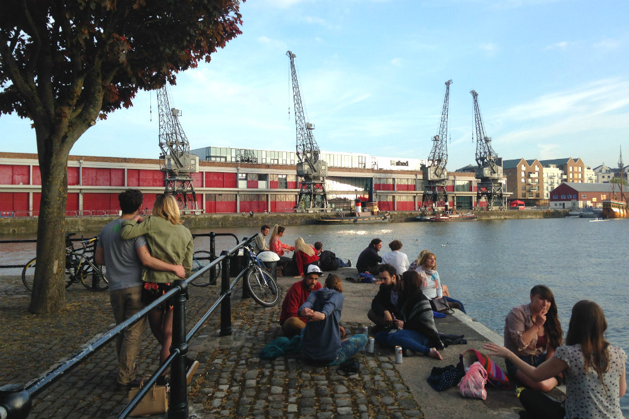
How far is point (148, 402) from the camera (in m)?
3.713
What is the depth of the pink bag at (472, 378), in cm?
419.9
